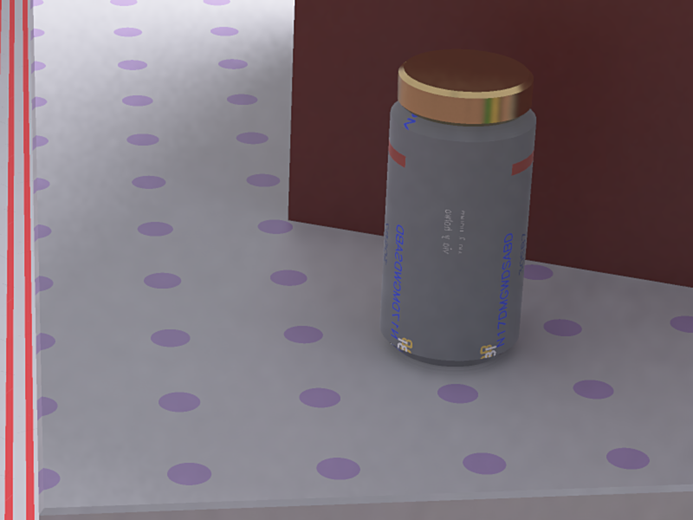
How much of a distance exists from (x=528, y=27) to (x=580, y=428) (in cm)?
20.3

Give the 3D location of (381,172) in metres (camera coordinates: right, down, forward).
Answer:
(0.017, -0.042, 1.053)

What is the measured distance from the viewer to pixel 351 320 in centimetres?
98.1

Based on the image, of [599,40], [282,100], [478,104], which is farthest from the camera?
[282,100]

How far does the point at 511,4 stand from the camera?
99.9 cm

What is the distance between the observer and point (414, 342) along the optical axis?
0.938m

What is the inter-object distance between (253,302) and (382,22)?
0.146 meters

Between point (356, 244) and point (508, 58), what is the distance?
6.39 inches

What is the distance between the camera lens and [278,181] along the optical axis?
1.123m

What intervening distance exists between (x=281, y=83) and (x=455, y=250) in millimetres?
363

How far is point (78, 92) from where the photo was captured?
1229 millimetres

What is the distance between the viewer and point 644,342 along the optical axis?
0.972 m

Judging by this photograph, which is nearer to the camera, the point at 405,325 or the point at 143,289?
the point at 405,325

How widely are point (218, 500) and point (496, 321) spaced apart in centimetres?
16.4

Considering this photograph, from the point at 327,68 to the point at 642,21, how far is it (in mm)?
153

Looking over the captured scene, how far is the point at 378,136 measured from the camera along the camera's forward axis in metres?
1.046

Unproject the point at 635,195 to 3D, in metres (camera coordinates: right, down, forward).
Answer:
(0.134, -0.030, 1.017)

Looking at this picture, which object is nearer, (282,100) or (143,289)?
(143,289)

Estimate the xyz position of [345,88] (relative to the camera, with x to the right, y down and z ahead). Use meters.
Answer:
(-0.001, -0.081, 1.041)

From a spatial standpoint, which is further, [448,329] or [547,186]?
[547,186]

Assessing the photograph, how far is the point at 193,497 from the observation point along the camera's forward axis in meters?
0.837

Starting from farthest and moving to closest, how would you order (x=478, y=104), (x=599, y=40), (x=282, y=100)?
1. (x=282, y=100)
2. (x=599, y=40)
3. (x=478, y=104)

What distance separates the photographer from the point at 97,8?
1365mm
